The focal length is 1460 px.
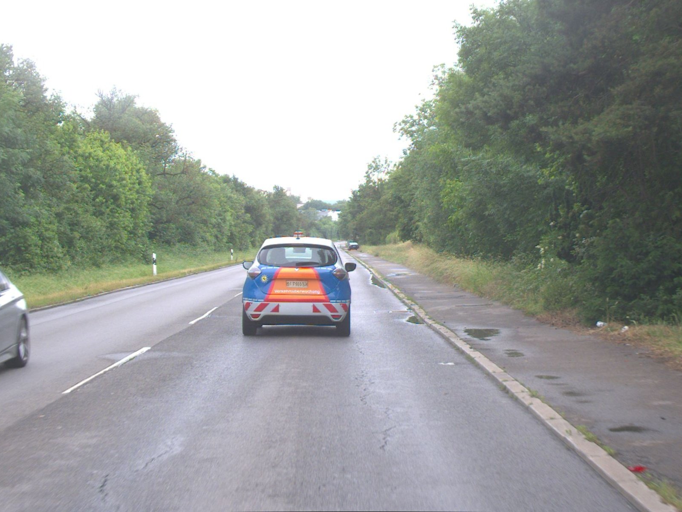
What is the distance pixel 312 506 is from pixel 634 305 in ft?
44.7

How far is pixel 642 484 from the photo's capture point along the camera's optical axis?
8.70 metres

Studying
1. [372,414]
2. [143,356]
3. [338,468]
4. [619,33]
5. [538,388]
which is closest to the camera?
[338,468]

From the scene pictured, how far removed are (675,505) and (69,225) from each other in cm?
4994

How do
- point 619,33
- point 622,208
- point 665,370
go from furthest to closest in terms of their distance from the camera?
point 622,208 → point 619,33 → point 665,370

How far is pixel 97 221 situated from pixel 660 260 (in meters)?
46.2

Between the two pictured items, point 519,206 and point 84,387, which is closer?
point 84,387

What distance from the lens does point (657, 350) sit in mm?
18000

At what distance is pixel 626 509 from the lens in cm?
825

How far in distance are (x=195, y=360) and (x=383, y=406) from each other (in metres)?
5.43

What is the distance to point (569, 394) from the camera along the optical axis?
1361cm

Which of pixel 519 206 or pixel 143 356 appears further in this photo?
pixel 519 206

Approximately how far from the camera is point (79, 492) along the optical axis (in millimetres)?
8816

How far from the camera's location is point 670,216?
21.7 meters

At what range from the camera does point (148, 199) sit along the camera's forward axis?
77.2 meters

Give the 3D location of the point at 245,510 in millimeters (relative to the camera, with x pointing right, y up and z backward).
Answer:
(-527, -1399, -8081)

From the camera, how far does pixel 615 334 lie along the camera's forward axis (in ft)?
67.8

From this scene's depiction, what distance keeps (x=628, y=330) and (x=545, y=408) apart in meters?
8.44

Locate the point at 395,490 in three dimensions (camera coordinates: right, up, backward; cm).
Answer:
(33, -141, -885)

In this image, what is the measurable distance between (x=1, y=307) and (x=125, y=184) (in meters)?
57.0

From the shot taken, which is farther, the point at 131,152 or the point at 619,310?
the point at 131,152

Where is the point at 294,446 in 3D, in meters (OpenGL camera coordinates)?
(-0.34, -1.37, -10.56)

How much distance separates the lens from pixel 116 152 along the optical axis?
235 ft
